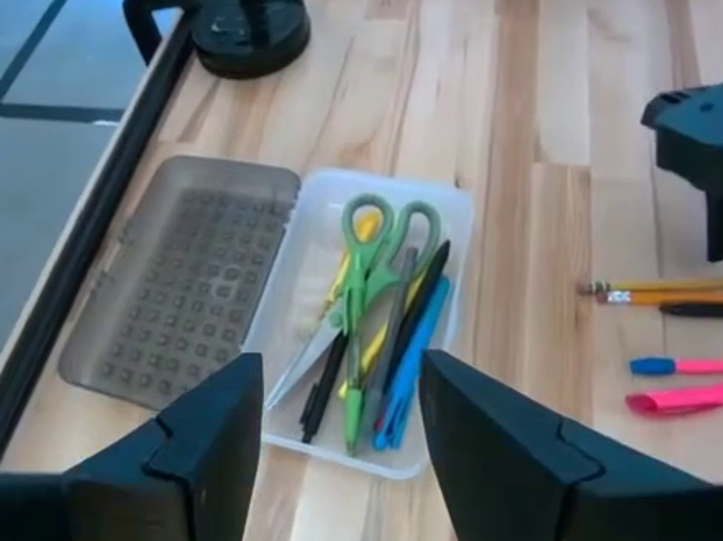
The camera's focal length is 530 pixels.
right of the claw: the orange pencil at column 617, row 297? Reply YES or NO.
YES
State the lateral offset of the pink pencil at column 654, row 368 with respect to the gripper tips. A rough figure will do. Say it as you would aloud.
right by twenty-two centimetres
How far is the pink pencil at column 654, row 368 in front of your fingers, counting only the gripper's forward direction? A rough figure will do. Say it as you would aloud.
twenty-one centimetres
